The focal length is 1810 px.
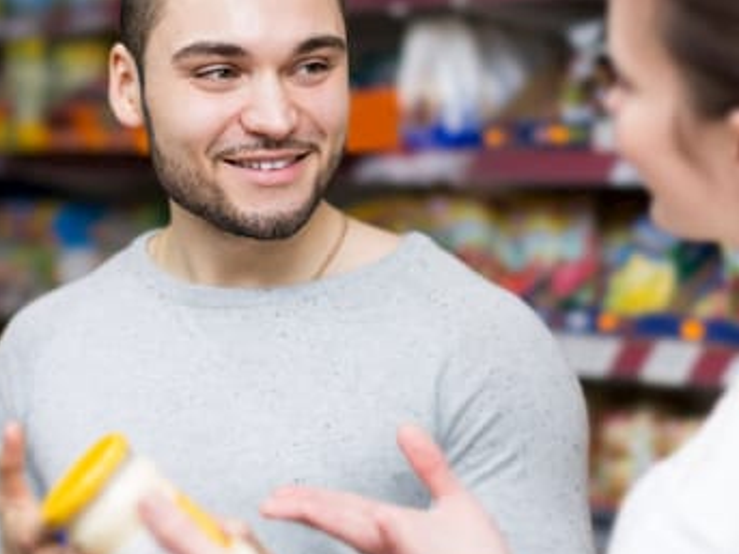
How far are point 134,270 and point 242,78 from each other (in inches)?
10.8

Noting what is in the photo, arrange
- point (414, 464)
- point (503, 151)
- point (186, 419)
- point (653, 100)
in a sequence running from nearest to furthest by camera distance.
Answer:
point (653, 100) < point (414, 464) < point (186, 419) < point (503, 151)

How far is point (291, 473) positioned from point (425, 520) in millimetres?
282

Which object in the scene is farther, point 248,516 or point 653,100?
point 248,516

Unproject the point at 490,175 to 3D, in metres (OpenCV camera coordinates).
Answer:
(0.23, -0.20, 3.55)

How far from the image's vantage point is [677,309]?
343 cm

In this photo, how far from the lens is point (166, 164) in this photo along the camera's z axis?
6.40 ft

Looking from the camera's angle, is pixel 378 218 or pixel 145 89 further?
pixel 378 218

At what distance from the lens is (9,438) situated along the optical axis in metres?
1.42

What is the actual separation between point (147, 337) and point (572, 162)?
64.6 inches

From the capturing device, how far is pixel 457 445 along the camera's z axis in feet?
5.90

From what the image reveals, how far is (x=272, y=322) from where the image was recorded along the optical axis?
1908 millimetres

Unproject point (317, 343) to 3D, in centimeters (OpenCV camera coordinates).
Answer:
(-5, 7, 188)

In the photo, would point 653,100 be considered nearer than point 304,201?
Yes

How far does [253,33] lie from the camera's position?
6.16 ft

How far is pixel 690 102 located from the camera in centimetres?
129

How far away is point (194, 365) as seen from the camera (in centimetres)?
190

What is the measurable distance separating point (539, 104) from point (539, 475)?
81.6 inches

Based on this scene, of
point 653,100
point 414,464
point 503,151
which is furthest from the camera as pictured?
point 503,151

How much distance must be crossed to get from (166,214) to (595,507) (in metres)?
1.47

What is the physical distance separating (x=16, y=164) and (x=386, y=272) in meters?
2.98

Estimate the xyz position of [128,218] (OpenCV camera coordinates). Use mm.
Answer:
(-626, -152, 4673)

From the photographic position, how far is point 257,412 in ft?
6.04
